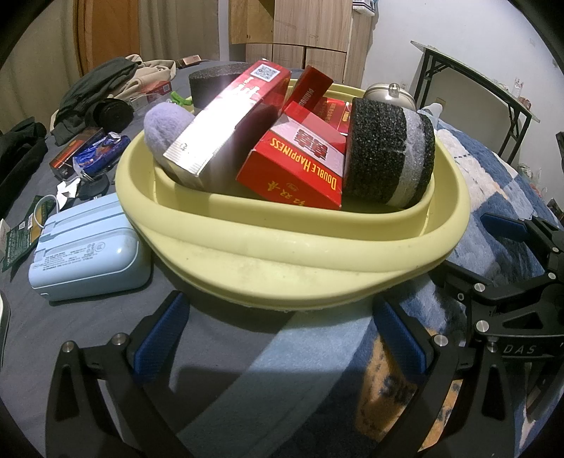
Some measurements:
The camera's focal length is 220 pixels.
How far is the yellow basin near (282, 254) from where the picture was taken? (Unit: inches) 2.8 in
I'm trying to figure out how much farther back pixel (127, 96) is than pixel (187, 135). Any idea? (Unit: inches) 7.2 in
Find the depth of pixel (222, 117). (Unit: inches) 3.4 in
What's the range from the camera to pixel (339, 339)? (Unit: inches) 3.9 in
